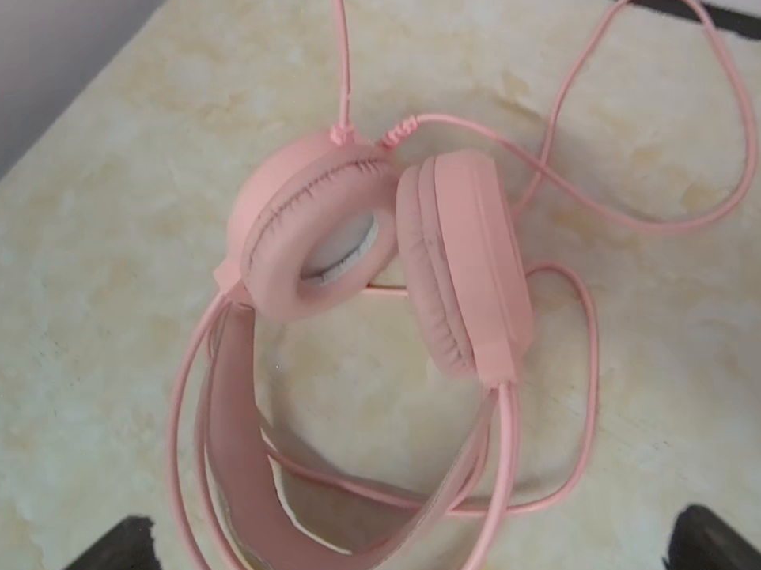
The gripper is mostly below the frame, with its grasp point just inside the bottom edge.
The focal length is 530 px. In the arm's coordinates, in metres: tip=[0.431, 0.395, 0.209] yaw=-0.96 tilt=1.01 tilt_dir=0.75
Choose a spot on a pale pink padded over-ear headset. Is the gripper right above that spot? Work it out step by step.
Pale pink padded over-ear headset: pixel (331, 208)
Where the gripper would land: (487, 555)
Offset right in the picture ≈ -0.057 m
Offset up in the picture ≈ 0.135 m
Picture right, in the arm's axes = (cos(yaw), sin(yaw)) = (cos(-0.96), sin(-0.96)) = (0.574, -0.819)
Picture up, in the arm's axes = (-sin(yaw), cos(yaw)) = (0.819, 0.574)
Move = offset right × picture right + offset up × picture up = -0.057 × (0.574, -0.819) + 0.135 × (0.819, 0.574) = (0.078, 0.124) m
New position = tip + move = (0.431, 0.395) + (0.078, 0.124) = (0.509, 0.519) m
Distance to move = √(0.078² + 0.124²) = 0.146 m
Lined up (within 0.02 m)? 0.146 ≥ 0.02, so no
